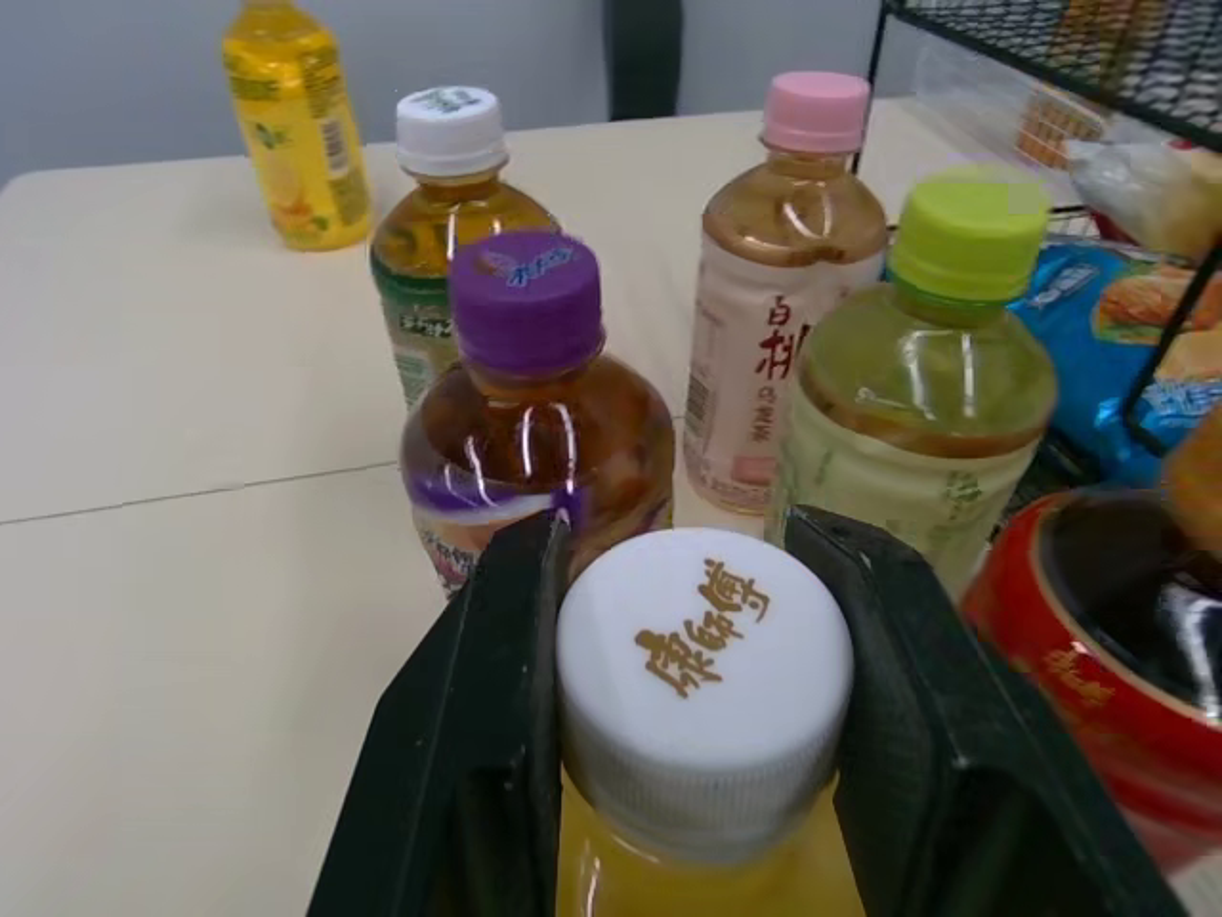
Distance of the yellow bottle at <281, 58> from the lens in centimetres? Number only.
39.5
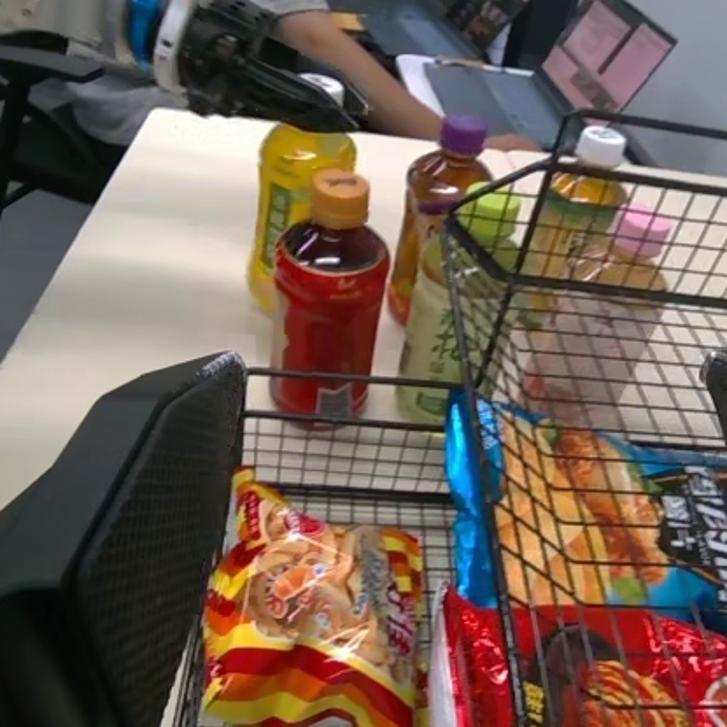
Distance of the laptop at <612, 48> from the lens in centimetres? Number only.
115.9
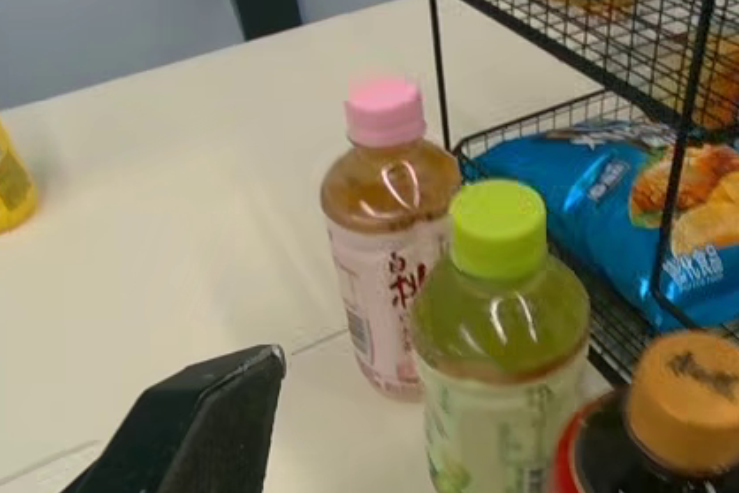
Distance of the lime cap at <499, 218> from the lens in centimetres? Number only.
20.7
